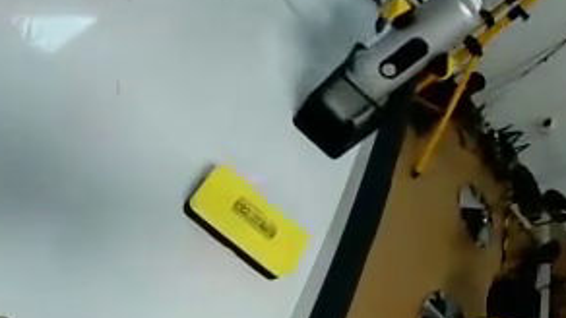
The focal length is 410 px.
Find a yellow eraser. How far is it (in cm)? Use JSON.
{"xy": [225, 204], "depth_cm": 34.6}
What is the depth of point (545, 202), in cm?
158.4
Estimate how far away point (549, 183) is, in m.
2.480
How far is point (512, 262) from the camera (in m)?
2.069
